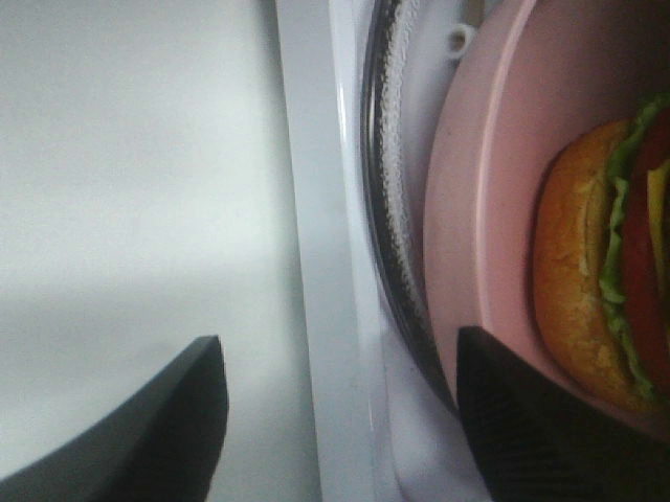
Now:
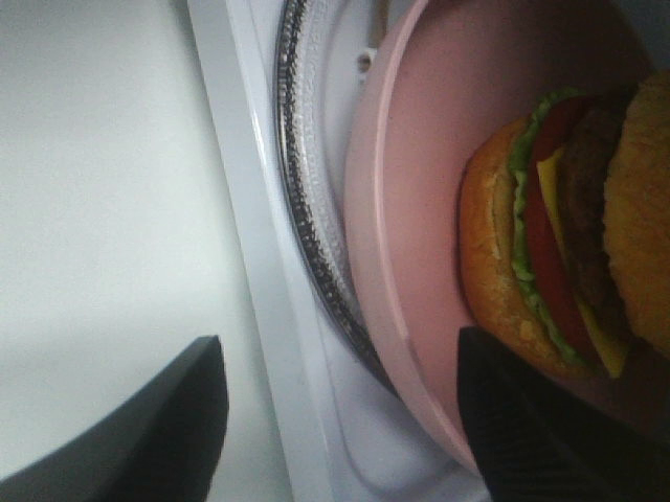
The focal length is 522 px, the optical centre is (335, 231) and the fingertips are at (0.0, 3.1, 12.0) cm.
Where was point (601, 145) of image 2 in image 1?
out of view
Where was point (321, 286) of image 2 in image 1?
[389, 280]
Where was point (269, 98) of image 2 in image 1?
[359, 68]
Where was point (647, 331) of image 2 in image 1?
out of view
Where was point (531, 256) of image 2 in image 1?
[624, 276]
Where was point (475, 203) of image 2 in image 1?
[563, 209]
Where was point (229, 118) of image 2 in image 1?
[306, 89]
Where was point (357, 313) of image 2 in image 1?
[422, 316]
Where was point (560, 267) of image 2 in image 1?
[655, 292]
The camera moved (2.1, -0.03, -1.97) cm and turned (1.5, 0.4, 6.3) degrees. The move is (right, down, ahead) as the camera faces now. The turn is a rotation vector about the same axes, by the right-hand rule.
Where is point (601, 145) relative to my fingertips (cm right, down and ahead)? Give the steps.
Match in image 1: out of view, so can't triangulate
Depth by eye: about 17.3 cm
Right of the camera = (x - centre x) * depth / focal length = (601 - 335) * 17.3 / 522 = 8.8 cm
Down from the camera = (y - centre y) * depth / focal length = (145 - 231) * 17.3 / 522 = -2.9 cm
Offset = (right, down, depth) - fingertips = (8.8, -2.9, 17.3) - (0.0, 3.1, 12.0) = (8.8, -6.0, 5.3) cm
Would closing now pinch that exact spot? no
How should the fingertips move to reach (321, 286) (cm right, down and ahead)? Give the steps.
Match in image 1: (389, 280)
Lens distortion: small
Without the rotation = (389, 280) rotated by (-1.5, -0.4, -6.3) degrees = (391, 288)
Shift in x = 391 - 321 = 70 px
Pixels from centre = 391 - 335 = 56 px
Depth = (focal length * move right - pixels from centre * move ahead) / shift = (522 * 2.1 - 56 * (-1.97)) / 70 = (1096.2 - (-110.32)) / 70 = 1206.52 / 70 = 17.2 cm
Right of the camera = (x - centre x) * depth / focal length = (321 - 335) * 17.2 / 522 = -0.5 cm
Down from the camera = (y - centre y) * depth / focal length = (286 - 231) * 17.2 / 522 = 1.8 cm
Offset = (right, down, depth) - fingertips = (-0.5, 1.8, 17.2) - (0.0, 3.1, 12.0) = (-0.5, -1.3, 5.2) cm
Would closing now pinch that exact spot? no
